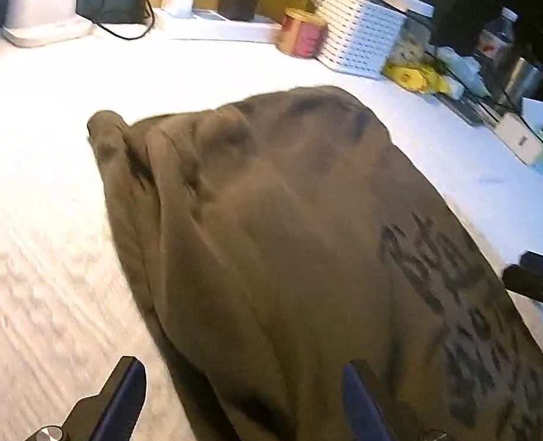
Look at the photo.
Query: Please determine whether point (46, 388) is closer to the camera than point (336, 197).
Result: yes
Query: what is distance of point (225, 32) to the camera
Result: ~0.435 meters
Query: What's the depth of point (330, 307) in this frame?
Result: ~0.168 meters
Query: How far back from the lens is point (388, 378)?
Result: ~0.153 meters
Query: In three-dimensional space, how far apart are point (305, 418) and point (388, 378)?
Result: ~0.050 meters
